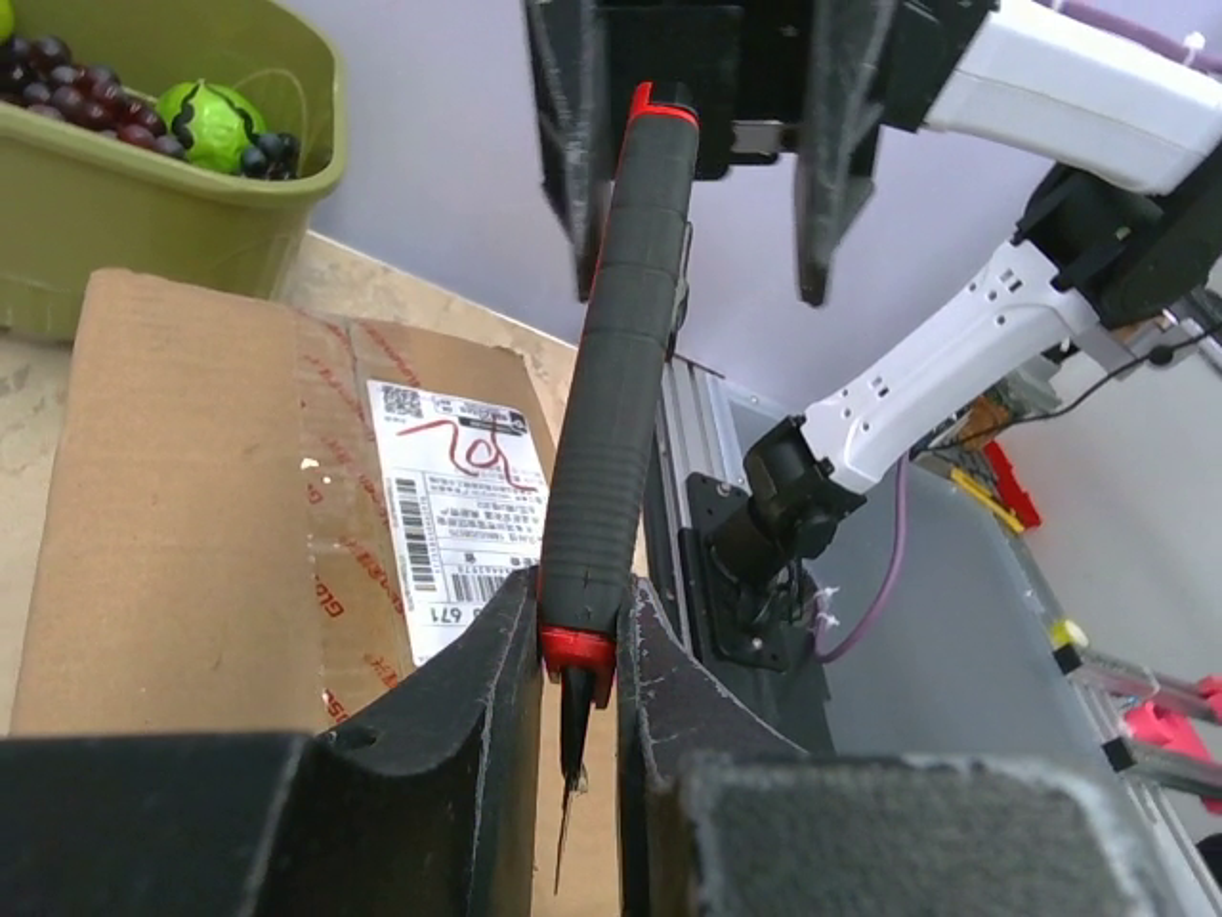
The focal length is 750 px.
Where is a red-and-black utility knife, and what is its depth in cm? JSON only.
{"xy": [634, 310], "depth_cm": 14.1}
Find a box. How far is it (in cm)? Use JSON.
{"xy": [218, 591], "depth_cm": 21.7}
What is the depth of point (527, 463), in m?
0.329
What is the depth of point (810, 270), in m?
0.172
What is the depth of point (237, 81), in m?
0.568
